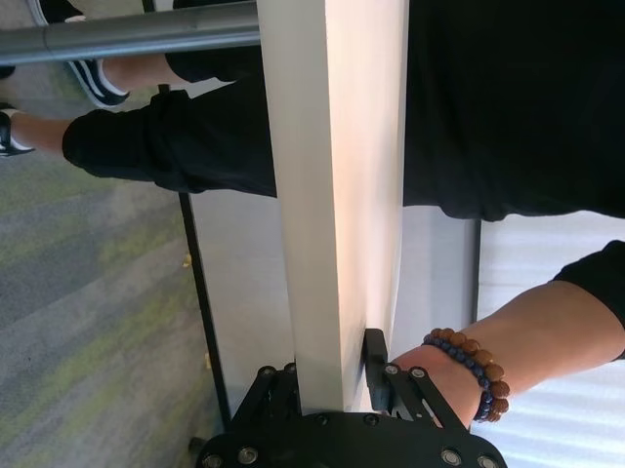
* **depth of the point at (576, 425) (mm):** 1233
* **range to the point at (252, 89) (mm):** 546
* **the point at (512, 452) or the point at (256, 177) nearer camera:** point at (256, 177)
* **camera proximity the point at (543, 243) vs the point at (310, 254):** point at (310, 254)
